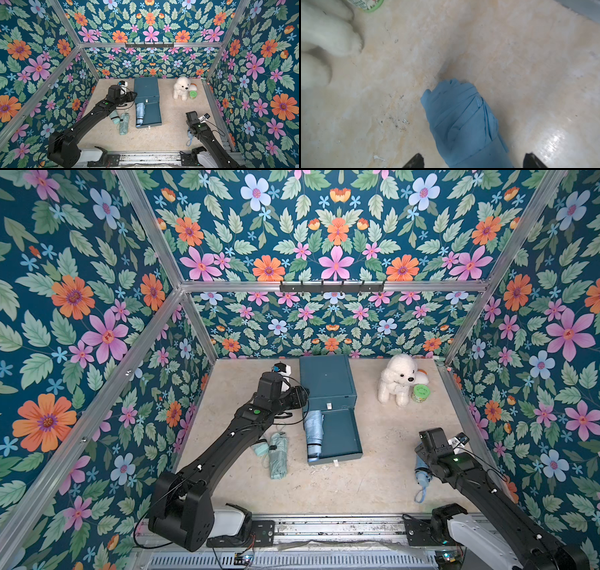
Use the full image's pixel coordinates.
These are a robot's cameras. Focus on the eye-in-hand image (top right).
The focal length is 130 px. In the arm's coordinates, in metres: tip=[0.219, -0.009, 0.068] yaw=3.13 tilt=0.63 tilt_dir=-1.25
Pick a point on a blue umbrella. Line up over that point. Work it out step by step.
Blue umbrella: pixel (470, 134)
Spot straight below the gripper: (474, 153)
Offset right in the image ≈ -0.004 m
Offset up in the image ≈ 0.015 m
Image right, in the arm's axes = (cos(yaw), sin(yaw)) = (cos(3.13), sin(3.13)) = (-1.000, 0.012)
Image up, in the arm's axes = (-sin(yaw), cos(yaw)) = (-0.012, -1.000)
Move = offset right · image right + offset up · image up = -0.004 · (-1.000, 0.012) + 0.015 · (-0.012, -1.000) = (0.004, -0.015) m
New position = tip + move = (0.219, -0.009) + (0.004, -0.015) = (0.223, -0.024) m
Distance to move = √(0.004² + (-0.015)²) = 0.016 m
Lined up already (within 0.02 m)? 0.016 < 0.02, so yes
